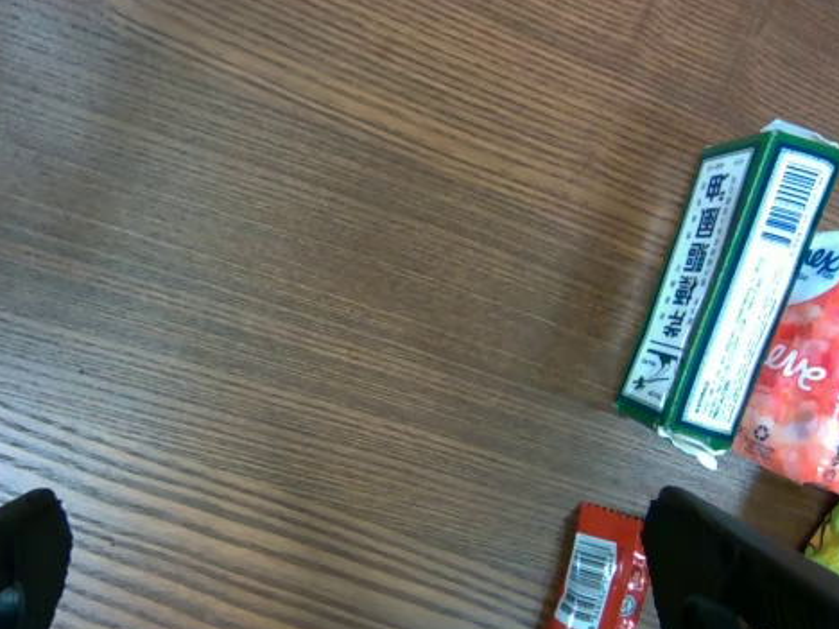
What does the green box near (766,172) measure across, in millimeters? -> 36 mm.
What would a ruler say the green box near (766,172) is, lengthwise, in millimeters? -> 96 mm.
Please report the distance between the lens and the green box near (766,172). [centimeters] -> 16.6 cm.
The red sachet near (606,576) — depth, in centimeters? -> 20.3 cm.
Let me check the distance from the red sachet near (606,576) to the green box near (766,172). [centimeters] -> 14.1 cm.
